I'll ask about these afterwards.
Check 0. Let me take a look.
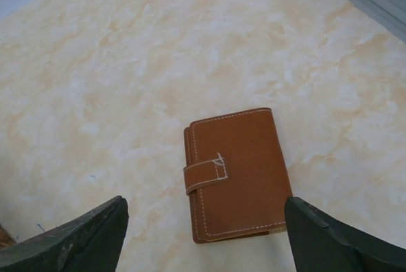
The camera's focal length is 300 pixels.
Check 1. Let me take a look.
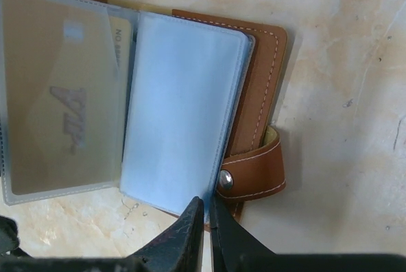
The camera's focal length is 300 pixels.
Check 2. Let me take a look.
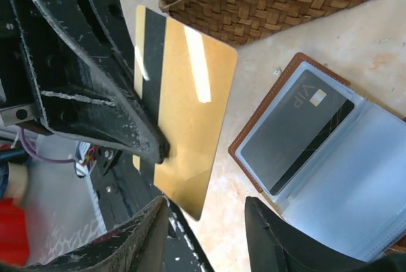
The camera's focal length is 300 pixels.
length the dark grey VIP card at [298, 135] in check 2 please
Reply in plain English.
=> The estimate for the length of the dark grey VIP card at [298, 135] in check 2 is 8.5 centimetres.
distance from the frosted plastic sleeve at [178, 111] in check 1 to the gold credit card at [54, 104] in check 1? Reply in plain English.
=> Measured in 3D, the distance from the frosted plastic sleeve at [178, 111] in check 1 to the gold credit card at [54, 104] in check 1 is 5.6 centimetres.
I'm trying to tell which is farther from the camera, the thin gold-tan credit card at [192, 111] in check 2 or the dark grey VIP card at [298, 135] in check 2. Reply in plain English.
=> Between the thin gold-tan credit card at [192, 111] in check 2 and the dark grey VIP card at [298, 135] in check 2, the more distant from the lens is the dark grey VIP card.
